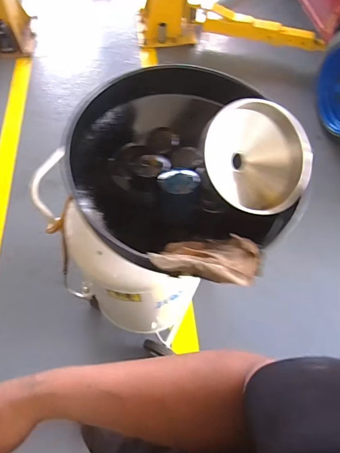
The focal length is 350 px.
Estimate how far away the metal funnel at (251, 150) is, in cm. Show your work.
Opposite edges: (258, 98), (258, 215)
Physical size ≈ 20.4 cm
Apparent size = 215 - 98 = 117 px
Depth = focal length * physical size / apparent size = 350 * 20.4 / 117 = 61.0 cm
